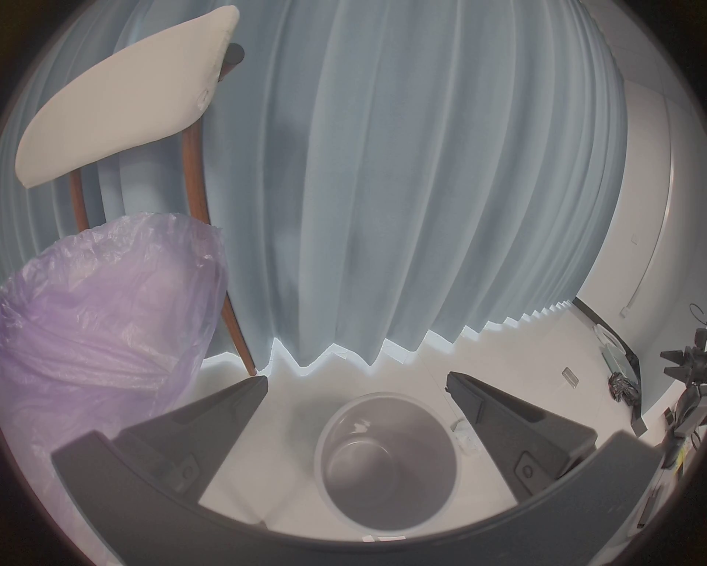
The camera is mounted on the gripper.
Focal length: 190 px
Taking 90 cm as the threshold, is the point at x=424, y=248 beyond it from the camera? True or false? false
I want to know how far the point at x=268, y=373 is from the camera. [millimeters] approximately 535 mm
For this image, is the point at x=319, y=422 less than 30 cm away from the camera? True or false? false
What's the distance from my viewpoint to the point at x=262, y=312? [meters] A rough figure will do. approximately 0.49 m
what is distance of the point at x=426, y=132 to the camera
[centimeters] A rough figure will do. approximately 27 cm
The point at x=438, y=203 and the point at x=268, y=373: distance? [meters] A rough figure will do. approximately 0.68 m
